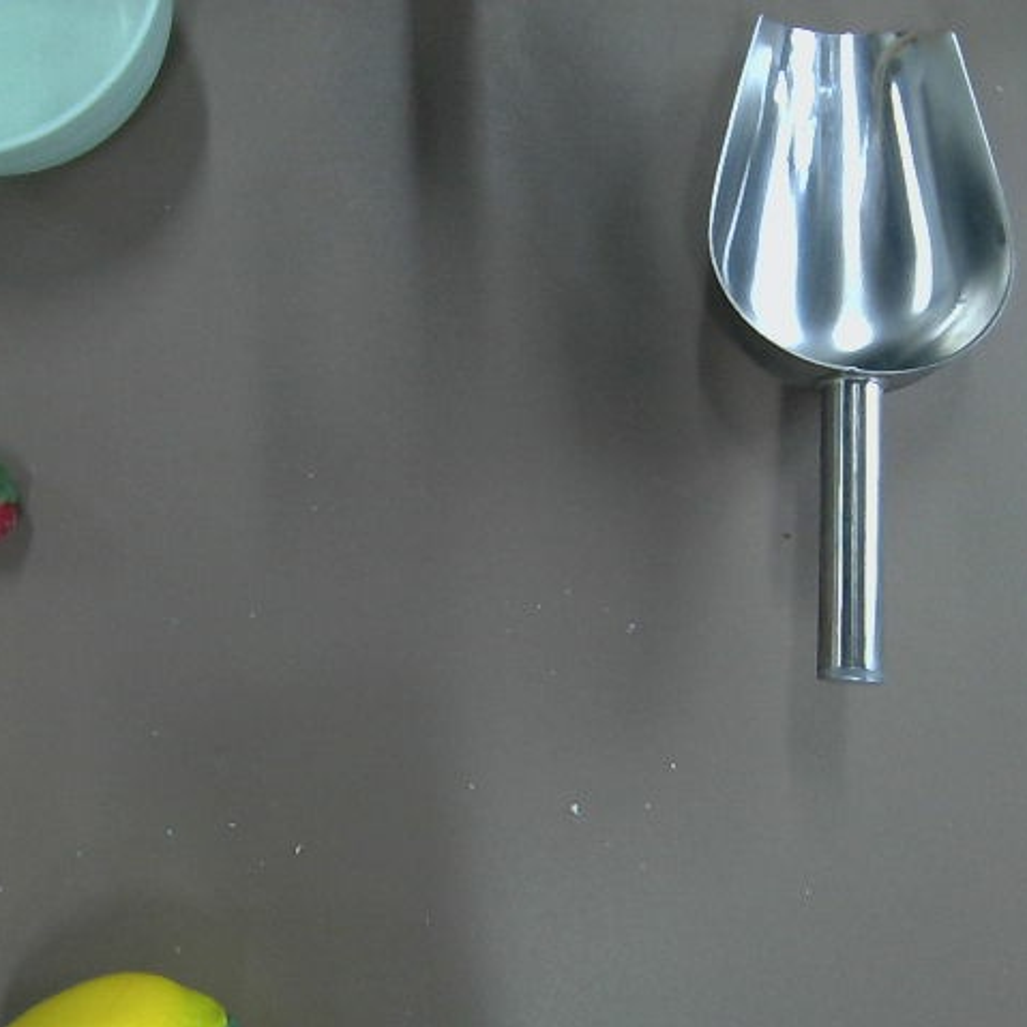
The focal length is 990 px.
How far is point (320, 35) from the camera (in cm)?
37.3
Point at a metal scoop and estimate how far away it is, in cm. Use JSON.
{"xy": [860, 226], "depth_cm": 34.0}
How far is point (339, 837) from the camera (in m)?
0.34
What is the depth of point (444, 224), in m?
0.36
